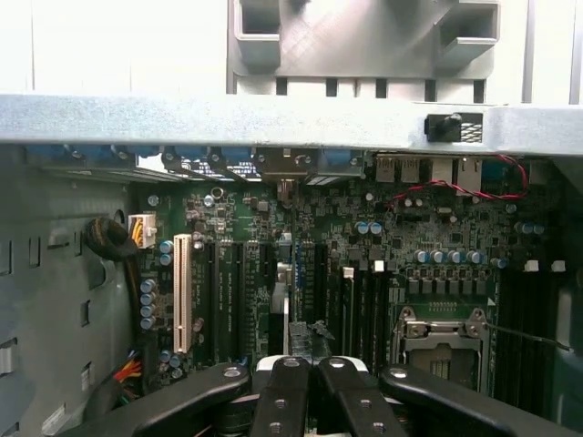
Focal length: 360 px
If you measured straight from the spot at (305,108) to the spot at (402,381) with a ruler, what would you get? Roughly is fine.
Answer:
9 cm
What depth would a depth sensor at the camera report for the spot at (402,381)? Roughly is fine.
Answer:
10 cm
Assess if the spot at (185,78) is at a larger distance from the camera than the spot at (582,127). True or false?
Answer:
true
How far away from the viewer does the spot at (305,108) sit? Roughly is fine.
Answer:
12 cm
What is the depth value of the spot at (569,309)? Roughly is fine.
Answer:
27 cm
